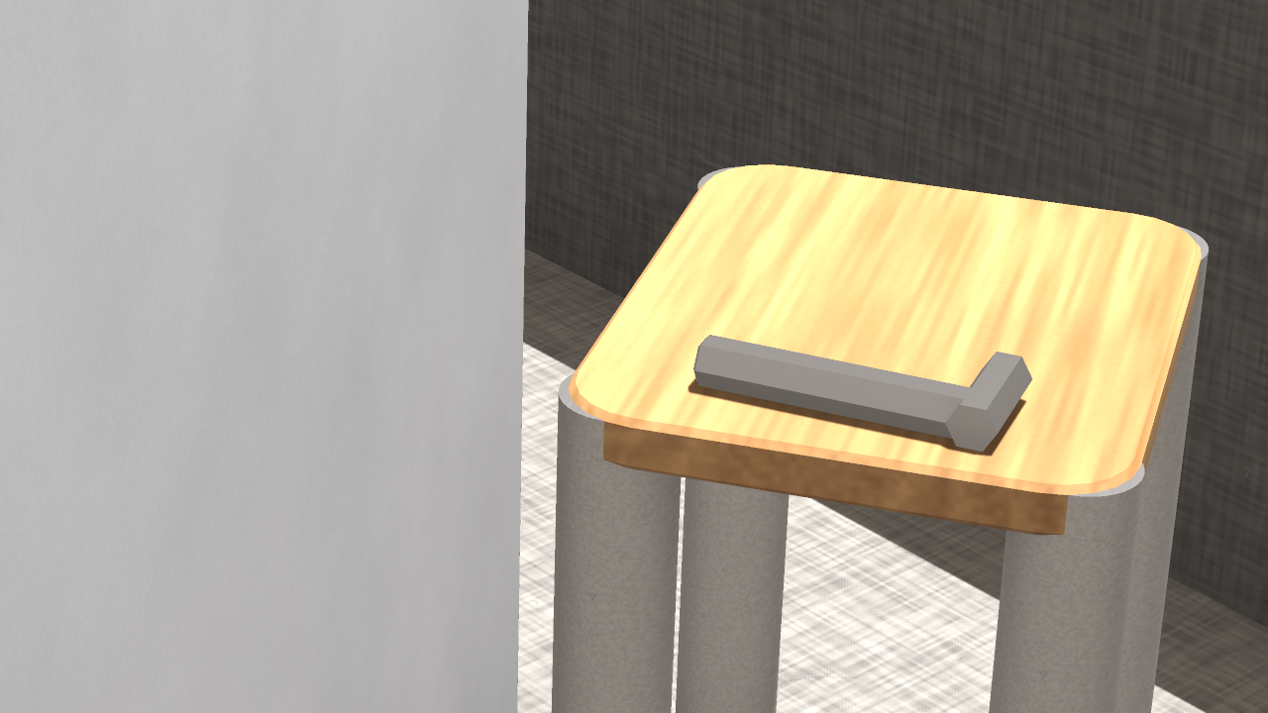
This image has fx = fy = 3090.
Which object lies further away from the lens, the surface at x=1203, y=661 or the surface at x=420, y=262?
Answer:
the surface at x=1203, y=661
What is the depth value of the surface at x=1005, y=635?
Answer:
42.8cm
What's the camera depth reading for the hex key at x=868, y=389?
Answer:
42.4cm
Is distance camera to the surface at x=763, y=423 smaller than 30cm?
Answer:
no
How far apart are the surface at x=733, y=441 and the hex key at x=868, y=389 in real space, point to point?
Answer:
2.0cm
